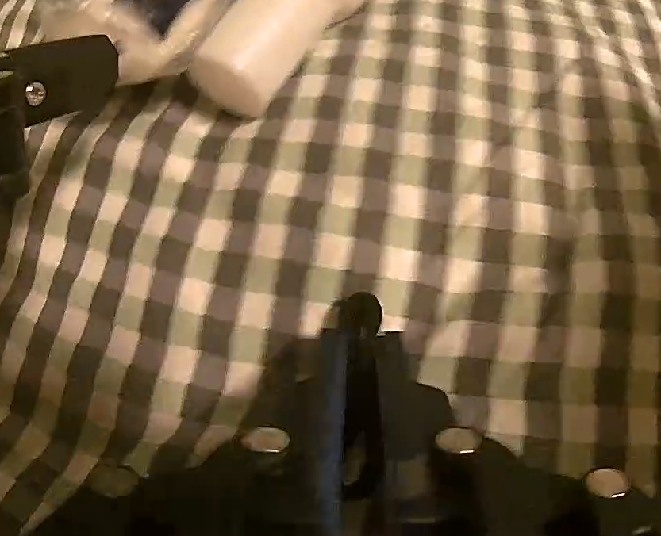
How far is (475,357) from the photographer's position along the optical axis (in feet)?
0.395

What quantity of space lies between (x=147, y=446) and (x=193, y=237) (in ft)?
0.206

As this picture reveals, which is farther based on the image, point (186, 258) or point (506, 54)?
point (506, 54)

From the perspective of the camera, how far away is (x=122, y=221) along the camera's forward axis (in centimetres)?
14.7

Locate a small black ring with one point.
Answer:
[361,308]

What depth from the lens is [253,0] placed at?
0.144 metres

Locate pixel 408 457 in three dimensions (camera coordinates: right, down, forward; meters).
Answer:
(0.013, 0.033, 0.079)

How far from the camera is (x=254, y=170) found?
0.496ft

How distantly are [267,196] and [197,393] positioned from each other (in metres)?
0.062

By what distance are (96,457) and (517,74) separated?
18.7 cm

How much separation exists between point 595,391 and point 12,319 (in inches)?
6.85

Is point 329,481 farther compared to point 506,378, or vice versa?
point 506,378

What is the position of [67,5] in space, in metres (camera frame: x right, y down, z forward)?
(-0.086, -0.081, 0.124)

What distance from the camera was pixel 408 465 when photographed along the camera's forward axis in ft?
0.255

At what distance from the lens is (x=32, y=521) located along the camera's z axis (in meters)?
0.104

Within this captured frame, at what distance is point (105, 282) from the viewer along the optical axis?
0.140 m

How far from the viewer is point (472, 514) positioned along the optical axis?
2.51 inches
